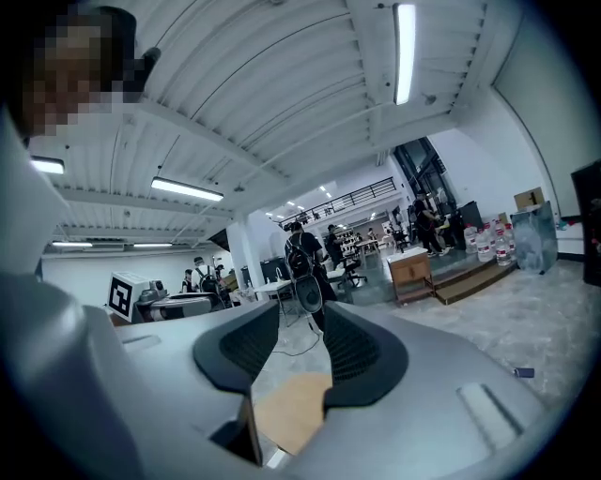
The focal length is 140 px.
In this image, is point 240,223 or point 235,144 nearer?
point 235,144

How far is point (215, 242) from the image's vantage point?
4.712m

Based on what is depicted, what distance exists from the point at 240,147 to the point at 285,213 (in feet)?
10.785

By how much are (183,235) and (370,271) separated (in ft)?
17.882

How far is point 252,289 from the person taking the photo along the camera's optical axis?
3.069 meters

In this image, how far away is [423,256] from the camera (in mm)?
1623

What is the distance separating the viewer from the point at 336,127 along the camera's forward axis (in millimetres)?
1770

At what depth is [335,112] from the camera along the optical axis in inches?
58.07

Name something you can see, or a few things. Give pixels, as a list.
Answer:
- tabletop (292,408)

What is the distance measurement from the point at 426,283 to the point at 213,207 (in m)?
4.558

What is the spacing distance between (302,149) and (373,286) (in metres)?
2.684

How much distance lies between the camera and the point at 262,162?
2111mm

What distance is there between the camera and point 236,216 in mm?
3464

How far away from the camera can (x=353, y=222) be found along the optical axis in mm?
4706

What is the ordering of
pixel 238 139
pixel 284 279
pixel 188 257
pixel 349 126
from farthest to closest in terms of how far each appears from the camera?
pixel 188 257
pixel 284 279
pixel 349 126
pixel 238 139

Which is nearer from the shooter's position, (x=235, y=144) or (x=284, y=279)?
(x=235, y=144)

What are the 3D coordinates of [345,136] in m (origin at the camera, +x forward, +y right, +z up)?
(1.999, 0.719, 1.639)

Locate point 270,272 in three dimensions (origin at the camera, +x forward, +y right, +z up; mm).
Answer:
(3266, -723, -870)
